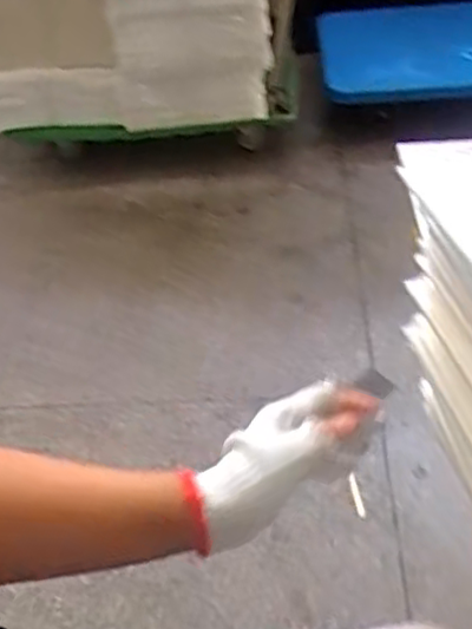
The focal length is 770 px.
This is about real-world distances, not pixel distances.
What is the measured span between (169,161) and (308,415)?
1623 millimetres

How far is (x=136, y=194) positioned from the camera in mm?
2067

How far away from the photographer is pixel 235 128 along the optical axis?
2069 mm

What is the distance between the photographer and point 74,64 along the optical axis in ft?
5.706

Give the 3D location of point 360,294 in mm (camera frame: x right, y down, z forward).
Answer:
(275, -45, 1709)

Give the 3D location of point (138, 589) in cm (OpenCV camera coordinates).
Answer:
(-16.8, 47.1, 138.1)

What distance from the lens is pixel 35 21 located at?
167.4 centimetres

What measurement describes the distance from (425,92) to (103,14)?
92.0 centimetres

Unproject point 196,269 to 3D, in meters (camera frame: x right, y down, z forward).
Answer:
(-0.099, -0.112, 1.927)

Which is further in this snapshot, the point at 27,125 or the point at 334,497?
the point at 27,125

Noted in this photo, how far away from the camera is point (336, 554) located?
140.0cm

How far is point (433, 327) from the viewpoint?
0.458m

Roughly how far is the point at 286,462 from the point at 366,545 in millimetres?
958

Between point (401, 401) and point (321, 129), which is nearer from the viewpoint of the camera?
point (401, 401)

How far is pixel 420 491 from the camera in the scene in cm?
144.9

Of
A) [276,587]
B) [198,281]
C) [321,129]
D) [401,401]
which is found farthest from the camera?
[321,129]

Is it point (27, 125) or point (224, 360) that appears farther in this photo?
point (27, 125)

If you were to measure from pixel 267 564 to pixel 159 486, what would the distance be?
0.956 metres

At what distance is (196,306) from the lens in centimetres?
181.2

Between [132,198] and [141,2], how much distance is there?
58.0 centimetres

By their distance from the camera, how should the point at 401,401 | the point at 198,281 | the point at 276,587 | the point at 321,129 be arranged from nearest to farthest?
the point at 276,587
the point at 401,401
the point at 198,281
the point at 321,129

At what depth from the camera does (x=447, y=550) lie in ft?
4.443

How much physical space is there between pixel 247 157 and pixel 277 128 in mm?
114
